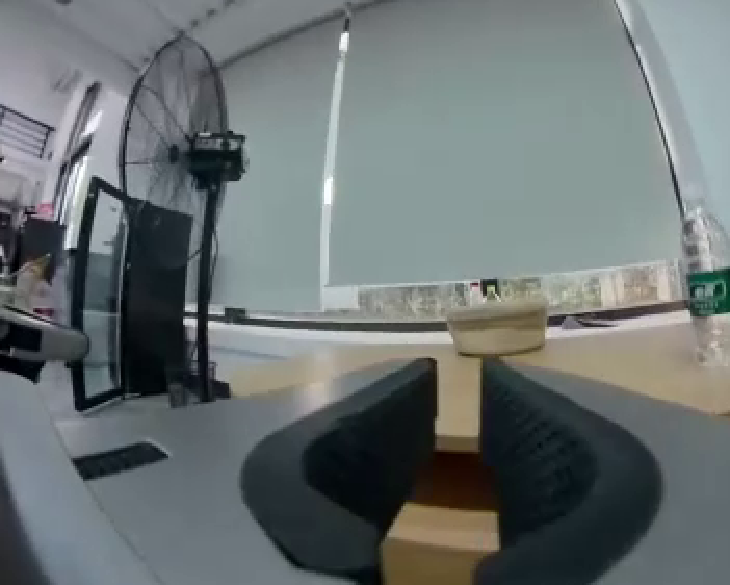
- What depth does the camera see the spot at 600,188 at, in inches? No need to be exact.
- about 45 in
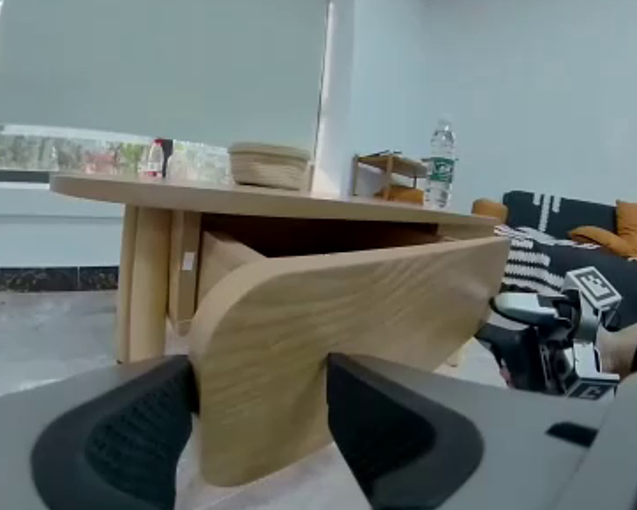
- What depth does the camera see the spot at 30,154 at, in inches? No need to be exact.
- about 29 in
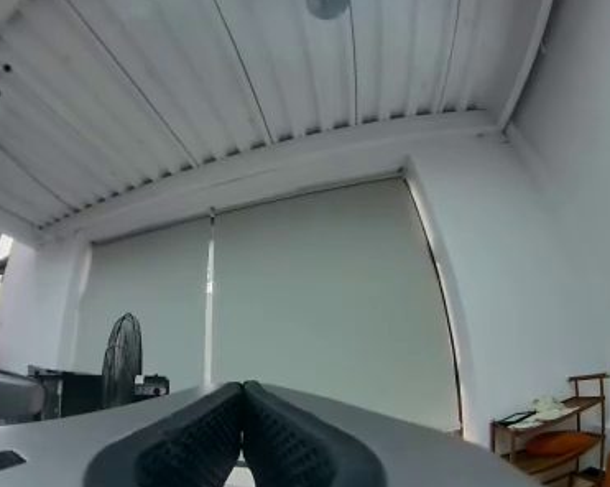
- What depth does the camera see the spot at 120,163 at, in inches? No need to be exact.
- about 81 in
